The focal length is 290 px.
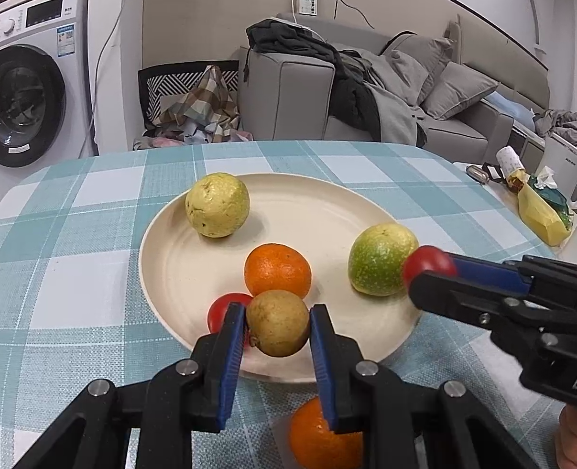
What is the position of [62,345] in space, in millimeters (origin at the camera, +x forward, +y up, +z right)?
(134, -71, -141)

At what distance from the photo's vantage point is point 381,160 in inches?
16.48

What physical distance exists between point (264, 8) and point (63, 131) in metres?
1.11

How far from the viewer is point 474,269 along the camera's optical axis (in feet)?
0.43

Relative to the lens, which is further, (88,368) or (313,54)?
(313,54)

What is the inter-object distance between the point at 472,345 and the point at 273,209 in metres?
0.21

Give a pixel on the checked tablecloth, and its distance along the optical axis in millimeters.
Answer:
(45, 280), 168 millimeters

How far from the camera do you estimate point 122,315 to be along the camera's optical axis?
16.4cm

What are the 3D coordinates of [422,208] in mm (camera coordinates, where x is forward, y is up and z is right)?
(327, 32, 162)

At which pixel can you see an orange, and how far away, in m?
[278,270], 0.169 m

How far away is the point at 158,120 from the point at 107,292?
1.40 metres

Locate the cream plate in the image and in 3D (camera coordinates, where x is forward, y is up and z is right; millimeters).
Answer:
(332, 203), at (271, 29, 41)

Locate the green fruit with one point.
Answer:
(380, 258)

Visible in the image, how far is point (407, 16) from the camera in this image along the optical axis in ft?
4.48

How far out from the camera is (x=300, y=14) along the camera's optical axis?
120.4cm

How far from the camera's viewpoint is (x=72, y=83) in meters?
0.68

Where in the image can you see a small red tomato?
(223, 310)

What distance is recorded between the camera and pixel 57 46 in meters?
0.57

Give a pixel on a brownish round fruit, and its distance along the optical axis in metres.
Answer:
(278, 322), 0.112 metres

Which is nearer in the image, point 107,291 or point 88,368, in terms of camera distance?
point 88,368

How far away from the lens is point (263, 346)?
0.372 feet

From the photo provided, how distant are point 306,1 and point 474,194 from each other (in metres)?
1.41

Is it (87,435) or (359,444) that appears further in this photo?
(359,444)
